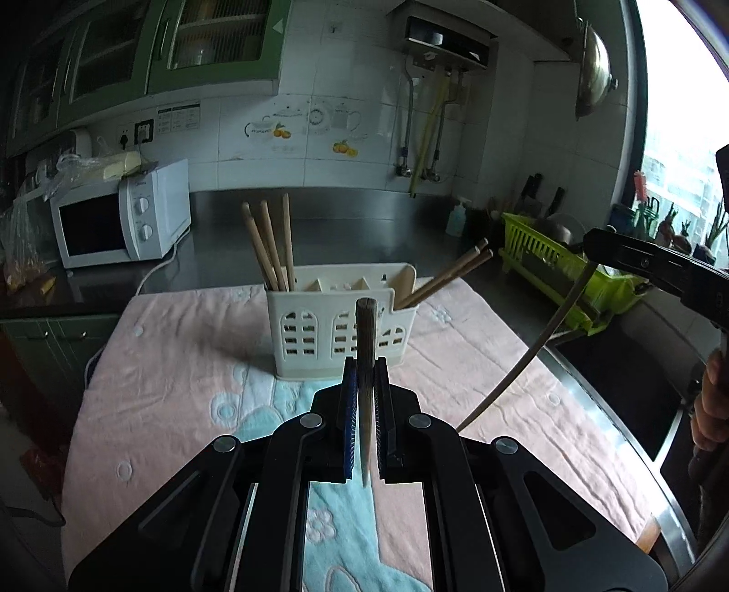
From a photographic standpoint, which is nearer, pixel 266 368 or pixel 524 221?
pixel 266 368

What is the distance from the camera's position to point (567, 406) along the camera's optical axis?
1.175ft

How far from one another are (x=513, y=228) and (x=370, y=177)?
0.586 meters

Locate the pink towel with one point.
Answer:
[182,364]

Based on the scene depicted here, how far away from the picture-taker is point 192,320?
0.434 meters

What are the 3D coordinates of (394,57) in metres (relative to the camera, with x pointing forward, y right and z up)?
(0.788, 0.105, 0.909)

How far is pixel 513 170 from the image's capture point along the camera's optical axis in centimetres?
103.3

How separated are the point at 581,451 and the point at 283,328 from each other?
46.9 centimetres

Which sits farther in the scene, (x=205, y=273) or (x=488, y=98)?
(x=488, y=98)

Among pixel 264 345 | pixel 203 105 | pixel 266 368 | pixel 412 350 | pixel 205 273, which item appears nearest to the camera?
pixel 266 368

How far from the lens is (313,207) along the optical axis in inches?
40.90

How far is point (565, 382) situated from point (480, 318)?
0.767ft

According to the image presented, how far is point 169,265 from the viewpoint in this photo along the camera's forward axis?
60.5cm

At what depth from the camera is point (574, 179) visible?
0.780 meters

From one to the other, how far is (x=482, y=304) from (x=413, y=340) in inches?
9.42

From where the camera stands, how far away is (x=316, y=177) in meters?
0.997

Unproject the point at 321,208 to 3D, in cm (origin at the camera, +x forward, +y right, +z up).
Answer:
(104.9, -17.9, 33.5)

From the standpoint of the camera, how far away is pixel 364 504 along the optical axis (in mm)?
235
